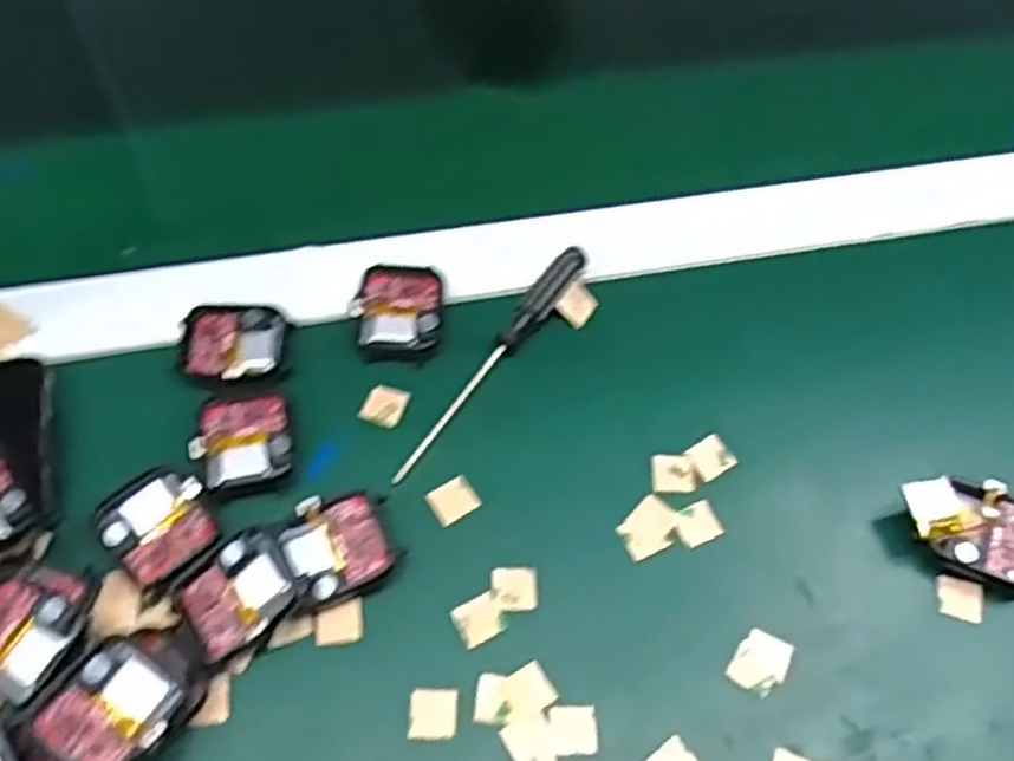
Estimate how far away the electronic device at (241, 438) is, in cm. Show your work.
Edges: (187, 446), (294, 446)
Physical size across the view ≈ 4.2 cm
Apparent size = 294 - 187 = 107 px
Focal length ≈ 900 px
Depth = focal length * physical size / apparent size = 900 * 4.2 / 107 = 35.3 cm
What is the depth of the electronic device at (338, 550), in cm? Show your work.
Edges: (287, 565), (386, 528)
Physical size across the view ≈ 3.9 cm
Apparent size = sqrt((386 - 287)^2 + (565 - 528)^2) = 106 px
Depth = focal length * physical size / apparent size = 900 * 3.9 / 106 = 33.1 cm
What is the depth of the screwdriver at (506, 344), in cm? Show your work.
Edges: (581, 249), (391, 484)
Physical size across the view ≈ 12.7 cm
Apparent size = sqrt((581 - 391)^2 + (484 - 249)^2) = 302 px
Depth = focal length * physical size / apparent size = 900 * 12.7 / 302 = 37.8 cm
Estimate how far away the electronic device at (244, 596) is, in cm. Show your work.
Edges: (184, 617), (286, 564)
Physical size across the view ≈ 4.1 cm
Apparent size = sqrt((286 - 184)^2 + (617 - 564)^2) = 115 px
Depth = focal length * physical size / apparent size = 900 * 4.1 / 115 = 32.1 cm
